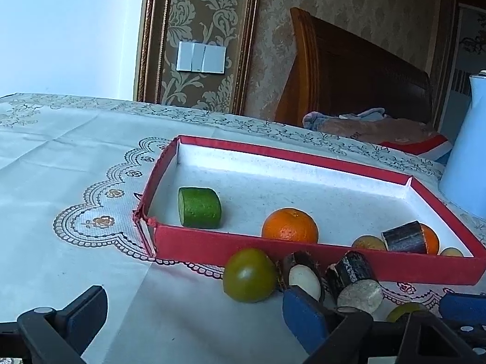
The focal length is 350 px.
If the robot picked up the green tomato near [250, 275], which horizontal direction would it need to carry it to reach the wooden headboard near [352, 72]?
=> right
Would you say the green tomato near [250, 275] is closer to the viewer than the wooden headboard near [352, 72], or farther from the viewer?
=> closer
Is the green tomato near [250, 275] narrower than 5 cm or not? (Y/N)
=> Y.
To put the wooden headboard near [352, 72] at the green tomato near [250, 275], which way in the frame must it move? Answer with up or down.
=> down
